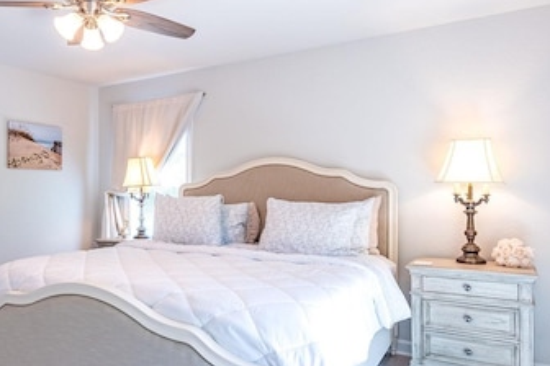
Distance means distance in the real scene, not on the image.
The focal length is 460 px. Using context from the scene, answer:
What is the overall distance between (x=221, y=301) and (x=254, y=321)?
0.60 feet

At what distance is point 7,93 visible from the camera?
3824mm

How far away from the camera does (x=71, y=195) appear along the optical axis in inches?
175

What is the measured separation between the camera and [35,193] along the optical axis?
407 centimetres

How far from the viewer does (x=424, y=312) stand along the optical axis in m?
2.94

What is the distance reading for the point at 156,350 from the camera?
1.67 metres

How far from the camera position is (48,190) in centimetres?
420

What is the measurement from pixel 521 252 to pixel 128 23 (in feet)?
8.40

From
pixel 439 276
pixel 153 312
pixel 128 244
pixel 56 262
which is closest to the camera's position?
pixel 153 312

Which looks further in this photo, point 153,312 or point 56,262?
point 56,262

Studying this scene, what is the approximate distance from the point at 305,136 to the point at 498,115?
1.28m

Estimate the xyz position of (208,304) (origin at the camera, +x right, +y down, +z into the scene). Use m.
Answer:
(-0.26, 0.47, 1.71)

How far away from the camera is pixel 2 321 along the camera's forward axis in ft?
6.85

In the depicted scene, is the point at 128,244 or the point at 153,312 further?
the point at 128,244

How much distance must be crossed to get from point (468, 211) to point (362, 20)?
4.60 ft

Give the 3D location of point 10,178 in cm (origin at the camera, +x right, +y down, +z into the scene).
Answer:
(-239, -4, 384)

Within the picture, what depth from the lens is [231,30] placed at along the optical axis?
3.31m

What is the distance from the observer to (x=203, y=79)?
13.9 ft

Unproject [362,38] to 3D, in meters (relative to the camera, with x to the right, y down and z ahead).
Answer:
(0.60, -1.04, 3.64)

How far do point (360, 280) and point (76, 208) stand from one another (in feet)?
10.6

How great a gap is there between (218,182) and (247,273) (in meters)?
1.74

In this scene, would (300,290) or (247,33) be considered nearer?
(300,290)

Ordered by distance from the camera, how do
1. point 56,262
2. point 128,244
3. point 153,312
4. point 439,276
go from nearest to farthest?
point 153,312 → point 56,262 → point 439,276 → point 128,244
